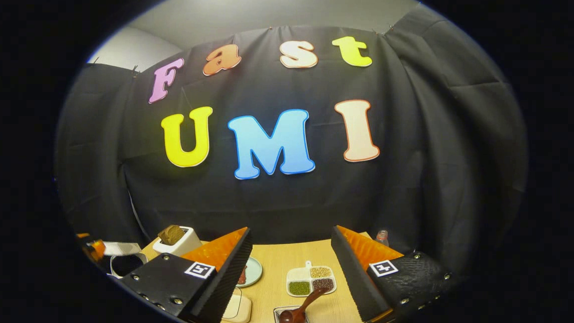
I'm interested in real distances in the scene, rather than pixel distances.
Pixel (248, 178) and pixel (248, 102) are 373 millimetres apart.
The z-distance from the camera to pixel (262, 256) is 531 millimetres.
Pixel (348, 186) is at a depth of 628 millimetres.
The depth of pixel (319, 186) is 635 millimetres.
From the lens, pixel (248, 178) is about 646 millimetres away.
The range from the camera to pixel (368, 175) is 621 millimetres.
